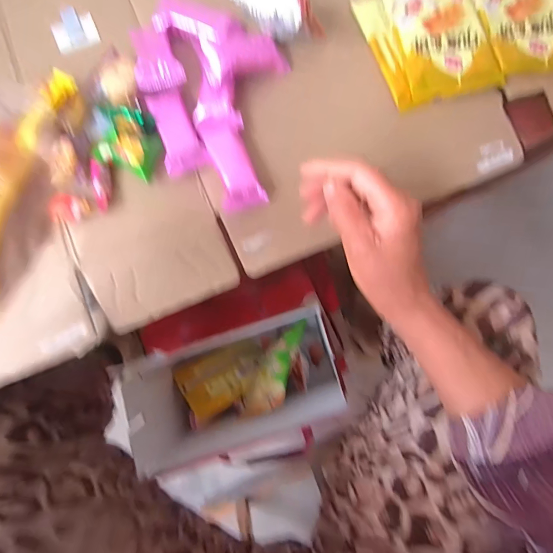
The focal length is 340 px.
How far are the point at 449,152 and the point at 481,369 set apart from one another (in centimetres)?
22.8

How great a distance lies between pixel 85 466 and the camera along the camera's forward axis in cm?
35.5

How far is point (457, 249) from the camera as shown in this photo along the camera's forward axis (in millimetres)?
1001

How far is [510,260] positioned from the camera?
92.5cm

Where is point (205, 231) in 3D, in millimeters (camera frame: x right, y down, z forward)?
(-71, -47, 343)

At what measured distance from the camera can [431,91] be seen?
1.092 ft

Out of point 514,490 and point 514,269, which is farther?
point 514,269

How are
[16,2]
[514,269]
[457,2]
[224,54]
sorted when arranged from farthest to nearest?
[514,269] → [16,2] → [457,2] → [224,54]

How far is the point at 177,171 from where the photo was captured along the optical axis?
1.107 feet

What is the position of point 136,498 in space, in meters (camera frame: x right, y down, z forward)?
(-0.152, 0.242, 0.392)

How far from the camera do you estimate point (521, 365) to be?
279mm

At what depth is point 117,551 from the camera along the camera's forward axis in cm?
33.5

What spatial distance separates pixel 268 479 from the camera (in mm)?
710

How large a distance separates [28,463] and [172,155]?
1.013 ft

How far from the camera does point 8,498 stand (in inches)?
11.93

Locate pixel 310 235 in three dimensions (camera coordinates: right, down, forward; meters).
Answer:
(0.036, -0.043, 0.341)

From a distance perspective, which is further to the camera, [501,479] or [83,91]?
[83,91]

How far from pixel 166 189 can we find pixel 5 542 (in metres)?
0.323

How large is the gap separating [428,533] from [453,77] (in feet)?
1.449

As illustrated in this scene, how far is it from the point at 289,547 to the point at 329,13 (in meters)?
0.604

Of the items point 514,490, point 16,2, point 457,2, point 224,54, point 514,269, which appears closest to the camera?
point 514,490

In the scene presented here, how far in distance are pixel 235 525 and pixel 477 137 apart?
74.1 cm

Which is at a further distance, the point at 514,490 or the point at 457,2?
the point at 457,2
